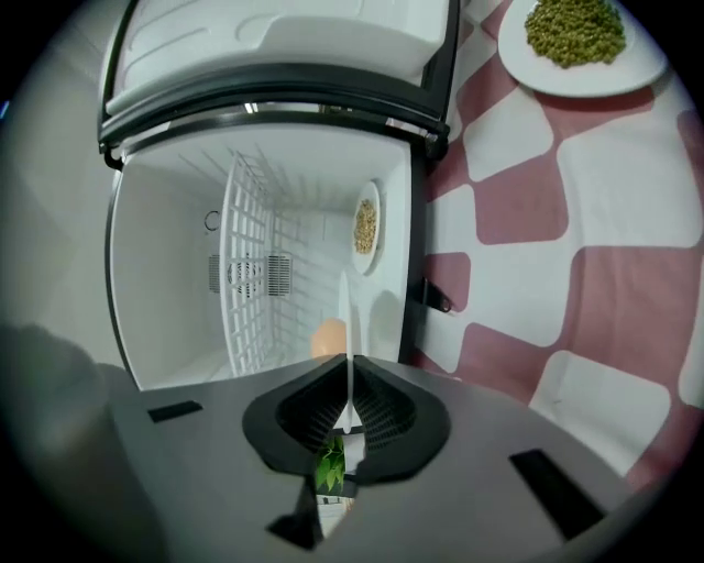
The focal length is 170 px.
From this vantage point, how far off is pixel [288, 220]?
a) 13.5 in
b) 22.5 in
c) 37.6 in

a

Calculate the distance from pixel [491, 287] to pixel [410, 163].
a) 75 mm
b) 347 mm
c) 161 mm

c

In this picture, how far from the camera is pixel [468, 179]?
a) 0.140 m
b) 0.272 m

a

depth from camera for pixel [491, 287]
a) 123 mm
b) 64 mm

a

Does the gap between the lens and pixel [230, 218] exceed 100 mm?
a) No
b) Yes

b

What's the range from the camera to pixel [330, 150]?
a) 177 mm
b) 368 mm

a

